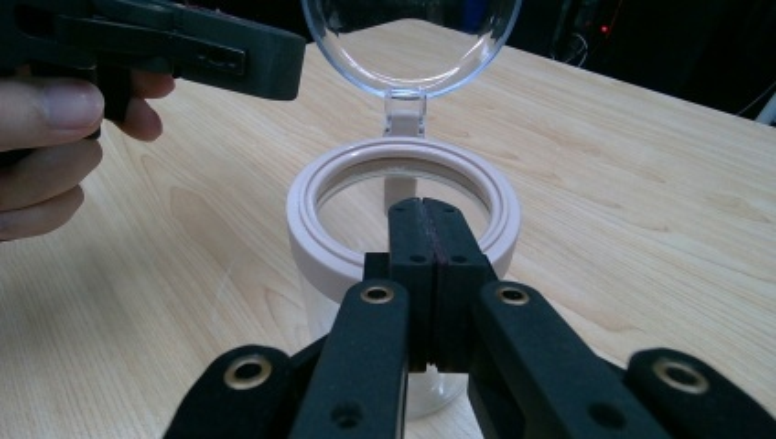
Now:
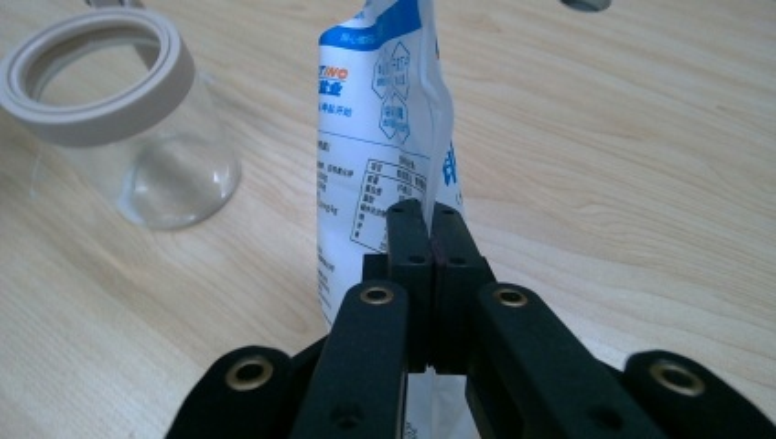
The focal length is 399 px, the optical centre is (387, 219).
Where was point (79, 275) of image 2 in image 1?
out of view
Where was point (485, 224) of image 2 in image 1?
out of view
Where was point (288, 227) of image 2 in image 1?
out of view
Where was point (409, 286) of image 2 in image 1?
on the gripper
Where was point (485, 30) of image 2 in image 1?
[750, 218]
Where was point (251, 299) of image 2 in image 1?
out of view
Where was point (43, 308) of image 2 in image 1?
out of view
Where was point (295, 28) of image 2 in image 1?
[512, 177]
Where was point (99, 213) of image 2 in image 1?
hidden
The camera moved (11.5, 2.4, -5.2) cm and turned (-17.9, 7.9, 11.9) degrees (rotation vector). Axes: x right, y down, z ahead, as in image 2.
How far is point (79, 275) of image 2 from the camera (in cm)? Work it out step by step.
Same point in image 1: out of view, so can't triangulate
Estimated depth ≈ 22.4 cm
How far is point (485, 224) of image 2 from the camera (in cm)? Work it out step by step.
Same point in image 1: out of view, so can't triangulate
Estimated depth ≈ 24.0 cm
